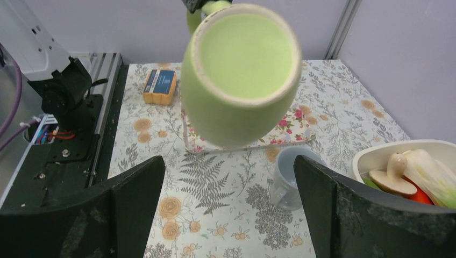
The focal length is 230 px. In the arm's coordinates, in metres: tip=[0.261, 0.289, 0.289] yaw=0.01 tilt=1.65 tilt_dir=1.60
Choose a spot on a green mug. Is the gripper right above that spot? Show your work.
Green mug: pixel (241, 71)
Where the gripper would land: (228, 160)
Offset right in the image ≈ 0.000 m
Offset up in the image ≈ 0.012 m
Image right, in the arm's axes = (cos(yaw), sin(yaw)) = (cos(0.01), sin(0.01)) = (1.000, 0.010)
Image up, in the arm's axes = (-sin(yaw), cos(yaw)) = (-0.010, 1.000)
Move = offset right · image right + offset up · image up = 0.000 · (1.000, 0.010) + 0.012 · (-0.010, 1.000) = (0.000, 0.012) m
New position = tip + move = (0.261, 0.289) + (0.000, 0.012) = (0.261, 0.301) m
Distance to move = √(0.000² + 0.012²) = 0.012 m
Lined up (within 0.02 m)? 0.012 < 0.02, so yes
